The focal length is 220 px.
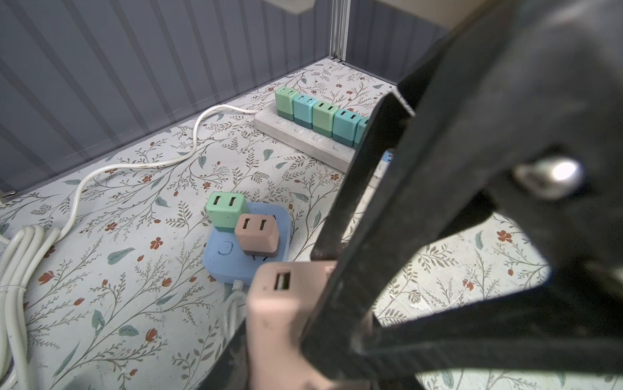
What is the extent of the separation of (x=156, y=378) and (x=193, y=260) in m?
0.114

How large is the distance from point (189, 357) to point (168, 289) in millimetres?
80

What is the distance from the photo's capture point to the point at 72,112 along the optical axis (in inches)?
15.15

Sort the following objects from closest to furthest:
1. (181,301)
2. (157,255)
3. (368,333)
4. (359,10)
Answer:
(368,333) → (181,301) → (157,255) → (359,10)

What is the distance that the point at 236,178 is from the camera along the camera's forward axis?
38.0cm

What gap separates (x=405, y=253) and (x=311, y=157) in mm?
376

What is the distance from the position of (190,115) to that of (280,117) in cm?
24.8

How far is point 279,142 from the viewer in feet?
1.436

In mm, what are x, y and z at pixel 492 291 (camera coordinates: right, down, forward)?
(214, 107, 266)

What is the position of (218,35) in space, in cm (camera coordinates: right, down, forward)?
(-20.3, -32.4, 48.1)

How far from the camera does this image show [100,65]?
0.380 m

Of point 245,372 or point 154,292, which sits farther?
point 154,292

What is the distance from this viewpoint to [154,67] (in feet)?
1.419

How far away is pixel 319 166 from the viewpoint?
0.396 meters

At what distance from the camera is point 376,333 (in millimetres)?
61

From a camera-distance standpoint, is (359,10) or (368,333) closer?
(368,333)

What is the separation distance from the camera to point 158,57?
16.91 inches

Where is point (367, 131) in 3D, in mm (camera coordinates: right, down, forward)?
(24, -25, 94)

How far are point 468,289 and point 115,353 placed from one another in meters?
0.395

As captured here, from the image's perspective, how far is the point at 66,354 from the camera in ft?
0.750

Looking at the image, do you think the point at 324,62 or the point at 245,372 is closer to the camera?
the point at 245,372

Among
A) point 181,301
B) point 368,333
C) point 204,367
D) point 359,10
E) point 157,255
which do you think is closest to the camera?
point 368,333

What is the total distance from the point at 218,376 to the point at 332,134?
359 millimetres
